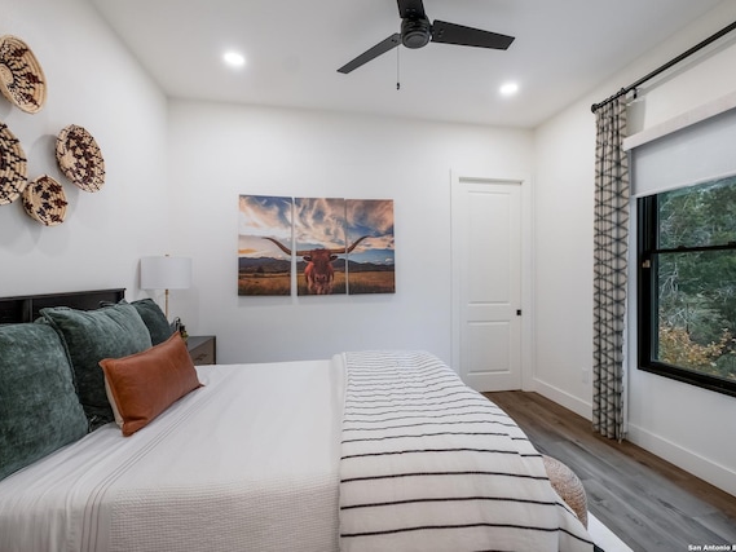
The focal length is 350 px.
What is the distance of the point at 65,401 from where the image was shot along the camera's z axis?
4.20 feet

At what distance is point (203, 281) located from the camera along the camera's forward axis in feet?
10.9

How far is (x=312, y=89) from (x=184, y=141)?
1.27m

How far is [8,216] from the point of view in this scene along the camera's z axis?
162 centimetres

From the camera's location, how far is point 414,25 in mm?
1839

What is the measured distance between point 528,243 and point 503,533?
10.7 feet

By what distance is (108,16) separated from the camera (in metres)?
2.28

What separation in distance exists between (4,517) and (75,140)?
1821 mm

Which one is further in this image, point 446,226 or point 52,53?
point 446,226

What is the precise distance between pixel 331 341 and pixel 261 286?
857mm

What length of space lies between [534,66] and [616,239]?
1469 mm

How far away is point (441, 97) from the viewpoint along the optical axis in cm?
316

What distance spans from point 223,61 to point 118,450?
2.65 meters

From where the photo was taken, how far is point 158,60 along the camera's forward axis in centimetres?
272

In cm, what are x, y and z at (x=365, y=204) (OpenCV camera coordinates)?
(-1, -71, 351)

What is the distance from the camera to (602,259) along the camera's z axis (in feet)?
8.78

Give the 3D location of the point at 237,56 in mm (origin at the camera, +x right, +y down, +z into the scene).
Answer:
(-948, -1613, 2633)

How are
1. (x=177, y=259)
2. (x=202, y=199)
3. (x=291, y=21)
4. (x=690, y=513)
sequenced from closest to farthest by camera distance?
(x=690, y=513) → (x=291, y=21) → (x=177, y=259) → (x=202, y=199)

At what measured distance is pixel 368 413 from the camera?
1.42 metres

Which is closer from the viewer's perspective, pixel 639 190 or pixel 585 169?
pixel 639 190

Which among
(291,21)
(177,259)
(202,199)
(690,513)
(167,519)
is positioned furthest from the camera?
(202,199)

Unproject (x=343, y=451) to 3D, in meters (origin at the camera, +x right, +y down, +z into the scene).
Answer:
(-0.08, 0.56, 1.14)

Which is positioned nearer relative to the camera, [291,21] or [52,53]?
[52,53]
